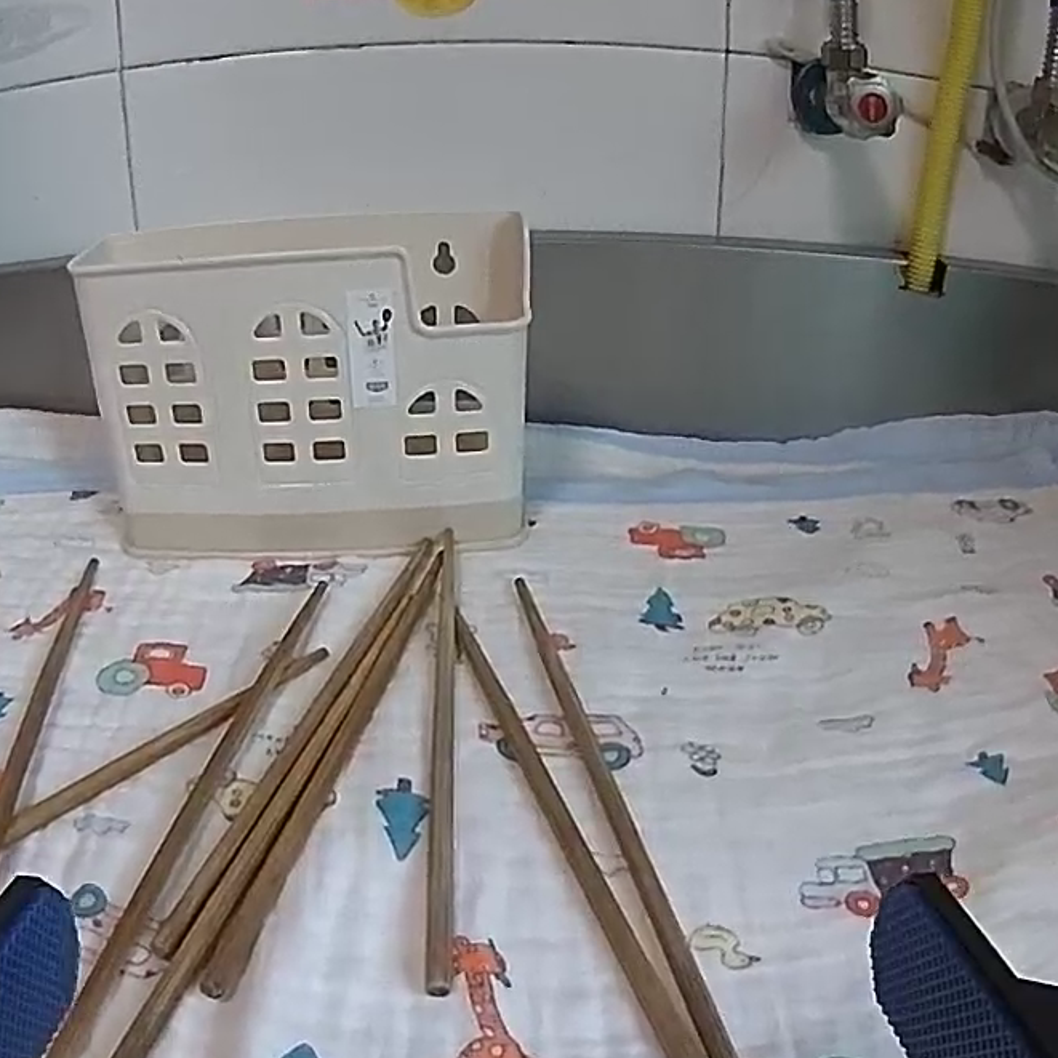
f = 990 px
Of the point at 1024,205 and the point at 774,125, the point at 774,125 is higher.
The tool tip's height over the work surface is 126mm.
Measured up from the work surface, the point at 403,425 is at 61mm.
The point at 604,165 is 149mm above the work surface.
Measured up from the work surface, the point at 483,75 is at 199mm.
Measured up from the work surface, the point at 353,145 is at 162mm.
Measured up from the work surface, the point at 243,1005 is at 0mm.
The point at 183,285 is 129mm above the work surface.
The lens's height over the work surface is 229mm.
